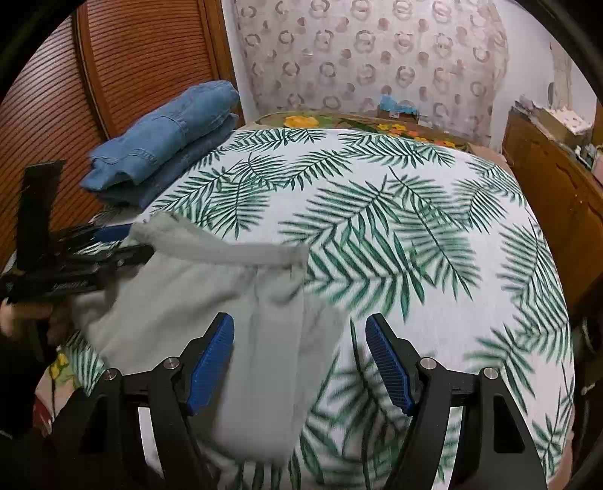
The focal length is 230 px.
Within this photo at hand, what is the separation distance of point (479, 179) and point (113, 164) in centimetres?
52.8

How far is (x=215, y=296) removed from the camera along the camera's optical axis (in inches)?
6.40

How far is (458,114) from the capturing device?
52.17 inches

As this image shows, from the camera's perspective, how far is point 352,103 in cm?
167.1

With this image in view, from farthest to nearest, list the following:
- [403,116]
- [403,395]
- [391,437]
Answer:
[403,116] > [391,437] > [403,395]

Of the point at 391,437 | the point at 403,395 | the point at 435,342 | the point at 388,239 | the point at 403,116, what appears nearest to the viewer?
the point at 403,395

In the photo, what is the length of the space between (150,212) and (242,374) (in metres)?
0.262

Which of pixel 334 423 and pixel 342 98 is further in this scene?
pixel 342 98

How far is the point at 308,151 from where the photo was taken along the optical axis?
0.330 metres

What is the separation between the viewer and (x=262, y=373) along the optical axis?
5.22 inches

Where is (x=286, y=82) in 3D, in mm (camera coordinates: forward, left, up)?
(1701, 73, 1591)

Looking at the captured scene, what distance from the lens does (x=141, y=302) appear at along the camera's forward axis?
0.542ft

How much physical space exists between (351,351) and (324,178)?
0.668ft

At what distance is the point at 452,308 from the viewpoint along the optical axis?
151 mm

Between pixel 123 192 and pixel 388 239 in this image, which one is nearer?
pixel 388 239

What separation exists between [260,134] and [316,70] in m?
1.801

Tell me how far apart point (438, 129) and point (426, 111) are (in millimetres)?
183

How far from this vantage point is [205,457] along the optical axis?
0.105 meters

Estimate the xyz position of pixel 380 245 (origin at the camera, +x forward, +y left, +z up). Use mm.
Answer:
(197, -72, 15)

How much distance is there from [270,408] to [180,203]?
264 millimetres

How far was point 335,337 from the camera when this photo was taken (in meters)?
0.151

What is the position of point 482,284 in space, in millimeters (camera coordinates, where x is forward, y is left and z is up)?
(159, -158, -18)

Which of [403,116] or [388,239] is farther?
[403,116]
